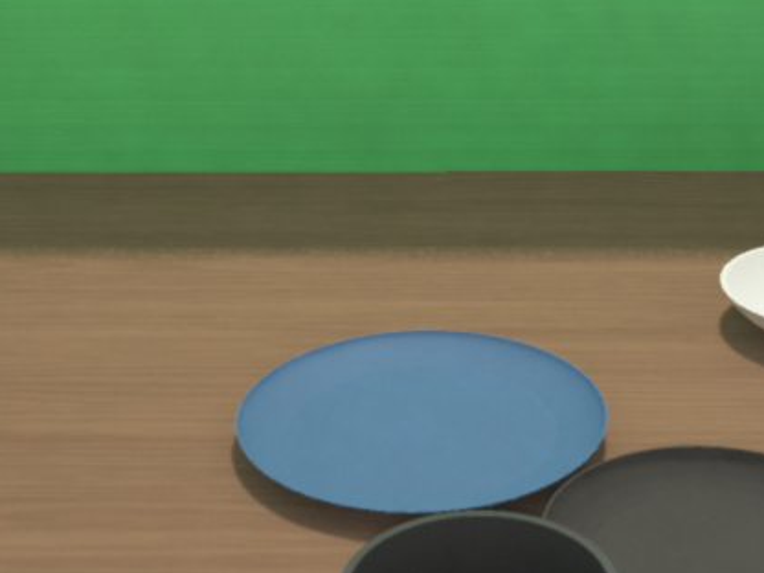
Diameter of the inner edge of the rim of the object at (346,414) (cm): 19
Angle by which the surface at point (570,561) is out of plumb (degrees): 0
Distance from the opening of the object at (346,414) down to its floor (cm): 1
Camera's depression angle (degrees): 24
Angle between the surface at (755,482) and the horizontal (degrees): 35
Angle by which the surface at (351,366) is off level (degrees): 16
